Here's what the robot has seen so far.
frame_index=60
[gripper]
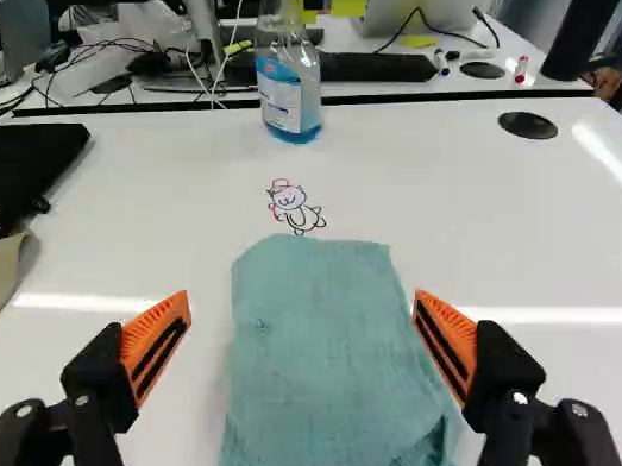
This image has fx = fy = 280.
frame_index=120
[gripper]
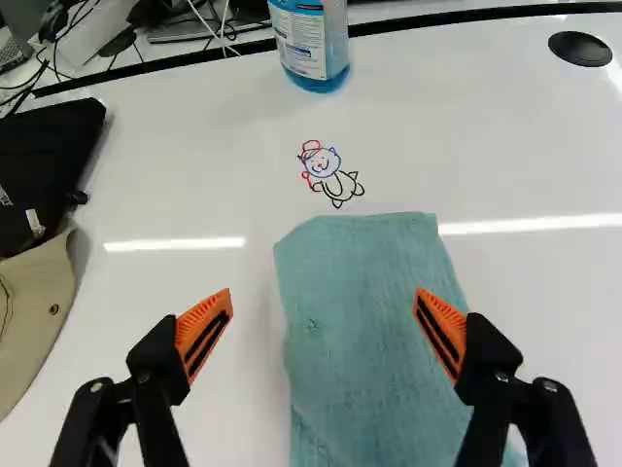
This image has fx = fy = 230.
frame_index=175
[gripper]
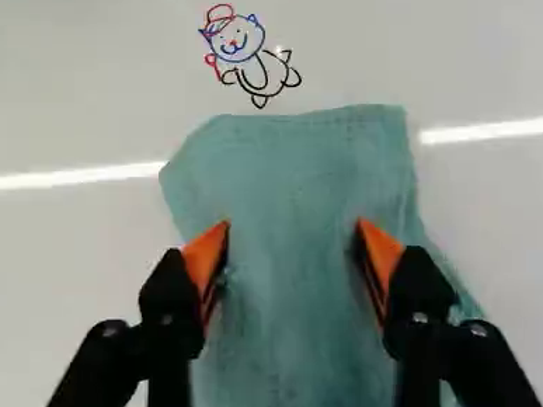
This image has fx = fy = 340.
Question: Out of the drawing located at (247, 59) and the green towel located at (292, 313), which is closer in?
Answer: green towel

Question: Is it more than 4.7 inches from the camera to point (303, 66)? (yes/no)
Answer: yes

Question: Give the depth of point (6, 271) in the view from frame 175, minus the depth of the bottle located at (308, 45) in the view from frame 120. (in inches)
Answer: -1.9

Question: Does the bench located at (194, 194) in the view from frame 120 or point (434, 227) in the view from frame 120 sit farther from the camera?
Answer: bench located at (194, 194) in the view from frame 120

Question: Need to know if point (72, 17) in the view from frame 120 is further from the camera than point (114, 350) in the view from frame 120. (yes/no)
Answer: yes

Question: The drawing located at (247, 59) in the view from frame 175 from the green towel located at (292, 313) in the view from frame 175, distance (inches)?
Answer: 7.6

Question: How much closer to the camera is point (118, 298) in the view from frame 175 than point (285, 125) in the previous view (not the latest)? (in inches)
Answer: 4.2

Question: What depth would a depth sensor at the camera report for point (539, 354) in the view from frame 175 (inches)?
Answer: 7.0

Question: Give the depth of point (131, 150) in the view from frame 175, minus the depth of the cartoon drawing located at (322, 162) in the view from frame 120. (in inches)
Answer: -1.8

